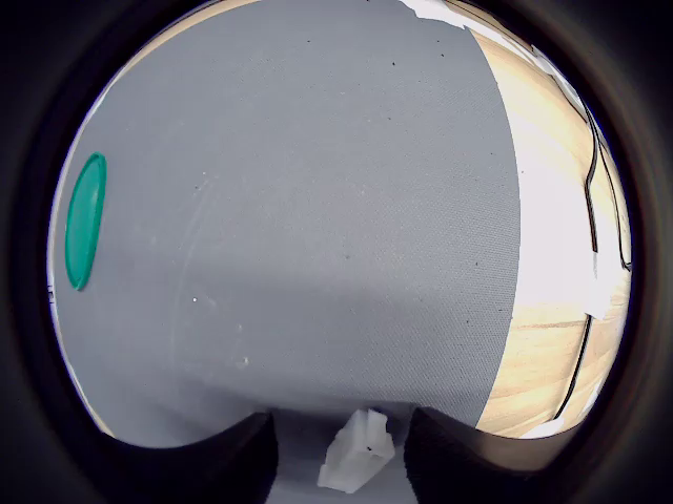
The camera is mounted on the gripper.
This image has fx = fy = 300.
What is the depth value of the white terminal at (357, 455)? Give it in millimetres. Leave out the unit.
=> 54
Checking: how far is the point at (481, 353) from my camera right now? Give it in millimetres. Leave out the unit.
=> 78
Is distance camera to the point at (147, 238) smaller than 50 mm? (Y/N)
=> N
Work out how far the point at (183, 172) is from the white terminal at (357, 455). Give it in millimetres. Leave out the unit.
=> 100
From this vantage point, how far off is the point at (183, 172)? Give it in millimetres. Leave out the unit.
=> 83
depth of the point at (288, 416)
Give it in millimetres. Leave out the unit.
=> 81
